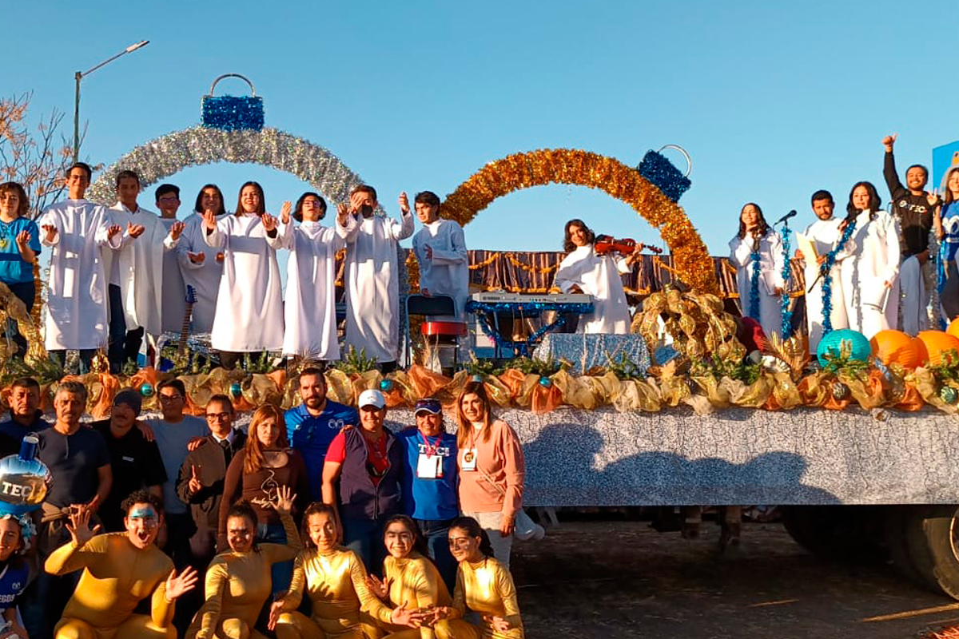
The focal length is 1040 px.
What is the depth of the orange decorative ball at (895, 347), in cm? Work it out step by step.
Endpoints: (871, 344), (927, 354)
Real size ≈ 38.7 cm
Apparent size = √((927 - 871)² + (354 - 344)²) = 57 px
Depth = focal length × real size / apparent size = 1040 × 38.7 / 57 = 706.1 cm
